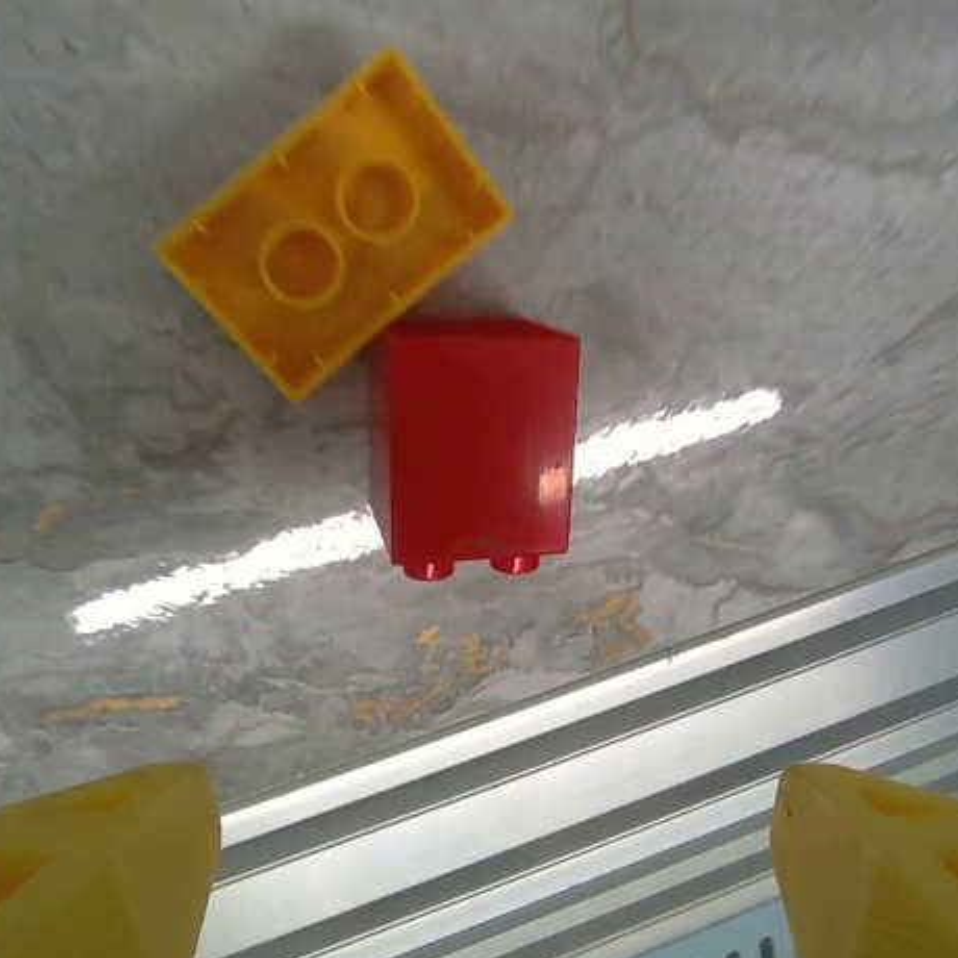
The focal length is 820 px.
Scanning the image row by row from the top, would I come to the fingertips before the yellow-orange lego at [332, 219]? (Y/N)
N.
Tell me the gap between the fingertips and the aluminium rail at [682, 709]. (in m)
0.123 m.
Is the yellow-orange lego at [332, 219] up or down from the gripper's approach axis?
Up.
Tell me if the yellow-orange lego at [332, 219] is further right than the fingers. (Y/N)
N.
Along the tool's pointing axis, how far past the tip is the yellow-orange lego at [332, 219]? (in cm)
6.6 cm.
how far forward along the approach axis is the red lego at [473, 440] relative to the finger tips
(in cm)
5.6 cm.
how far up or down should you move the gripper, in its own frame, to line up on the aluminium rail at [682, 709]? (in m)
Down: 0.063 m.
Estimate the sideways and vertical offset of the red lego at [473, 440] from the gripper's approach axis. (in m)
Left: 0.003 m, then up: 0.023 m.
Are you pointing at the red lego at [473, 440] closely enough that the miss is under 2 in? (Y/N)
Y.
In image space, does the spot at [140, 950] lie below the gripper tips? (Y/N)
Y.
